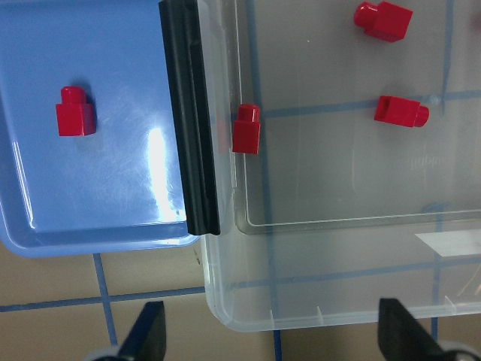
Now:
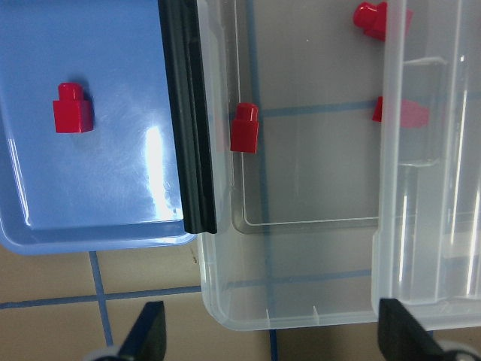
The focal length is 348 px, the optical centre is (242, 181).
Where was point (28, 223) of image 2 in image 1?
[32, 226]
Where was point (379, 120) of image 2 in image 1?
[380, 120]
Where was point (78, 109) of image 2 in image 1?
[81, 112]
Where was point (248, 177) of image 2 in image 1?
[250, 178]
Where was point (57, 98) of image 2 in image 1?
[60, 102]
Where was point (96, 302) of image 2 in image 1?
[101, 304]
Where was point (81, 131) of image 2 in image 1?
[84, 134]
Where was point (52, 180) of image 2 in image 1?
[56, 183]
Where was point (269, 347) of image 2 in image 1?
[273, 348]
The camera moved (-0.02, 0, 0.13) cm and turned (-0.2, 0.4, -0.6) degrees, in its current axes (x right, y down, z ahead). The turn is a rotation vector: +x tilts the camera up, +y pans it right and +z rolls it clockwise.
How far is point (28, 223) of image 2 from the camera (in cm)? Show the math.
Same point in image 1: (32, 226)
Lens distortion: small
With the camera's turn undone = (32, 226) rotated by (0.2, -0.4, 0.6) degrees = (28, 223)
Parallax in x = 28 - 28 = 0 px, too small to triangulate
Depth by eye ≈ 46.2 cm
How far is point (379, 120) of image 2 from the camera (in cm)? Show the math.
Same point in image 1: (380, 120)
Lens distortion: small
With the camera's turn undone = (380, 120) rotated by (0.2, -0.4, 0.6) degrees = (378, 120)
Parallax in x = 378 - 379 = -1 px, too small to triangulate
Depth by eye ≈ 43.2 cm
